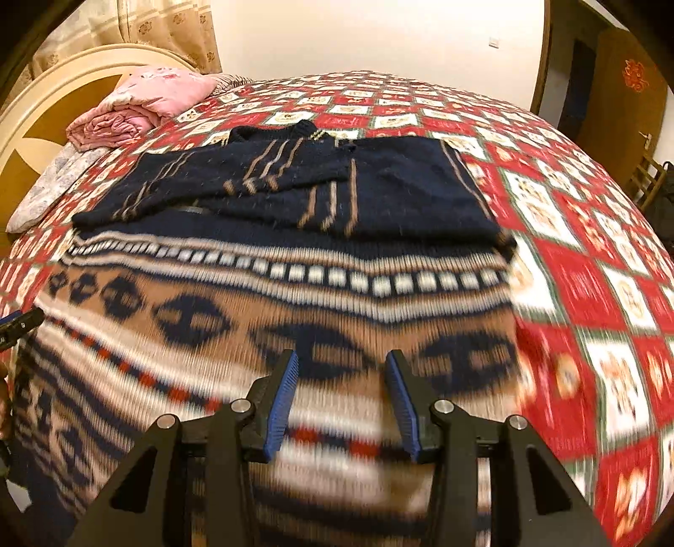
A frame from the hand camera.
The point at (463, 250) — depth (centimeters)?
15.9 cm
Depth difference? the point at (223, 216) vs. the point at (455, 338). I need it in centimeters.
8.3 cm
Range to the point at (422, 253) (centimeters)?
16.5 cm
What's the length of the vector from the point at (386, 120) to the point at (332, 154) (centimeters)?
22.9 cm
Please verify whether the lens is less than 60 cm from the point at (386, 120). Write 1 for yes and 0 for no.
1
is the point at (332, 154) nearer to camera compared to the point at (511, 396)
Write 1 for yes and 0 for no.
0
